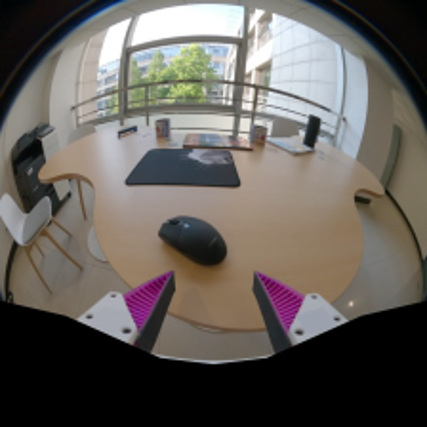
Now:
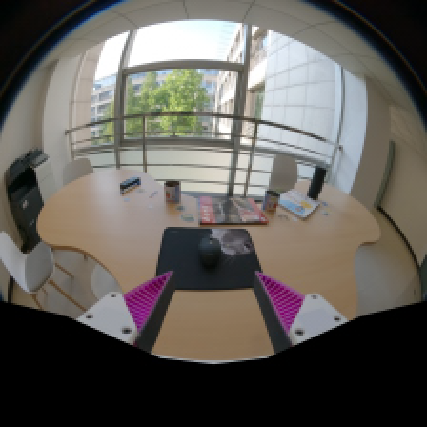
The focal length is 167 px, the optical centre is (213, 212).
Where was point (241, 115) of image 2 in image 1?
[241, 81]
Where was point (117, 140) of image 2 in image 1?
[121, 109]
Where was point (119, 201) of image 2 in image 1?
[116, 143]
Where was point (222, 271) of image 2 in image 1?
[193, 172]
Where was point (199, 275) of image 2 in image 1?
[169, 174]
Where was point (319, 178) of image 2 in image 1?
[314, 124]
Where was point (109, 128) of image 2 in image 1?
[114, 100]
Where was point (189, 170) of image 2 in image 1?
hidden
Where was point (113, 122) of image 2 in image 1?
[117, 94]
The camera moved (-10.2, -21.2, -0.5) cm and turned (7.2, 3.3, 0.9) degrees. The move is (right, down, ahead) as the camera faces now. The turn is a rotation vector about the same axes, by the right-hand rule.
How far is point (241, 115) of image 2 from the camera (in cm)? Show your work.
Same point in image 1: (241, 81)
Lens distortion: too large to triangulate
Estimated depth: about 166.9 cm
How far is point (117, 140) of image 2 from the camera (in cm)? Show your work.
Same point in image 1: (121, 109)
Lens distortion: too large to triangulate
Estimated depth: about 169.6 cm
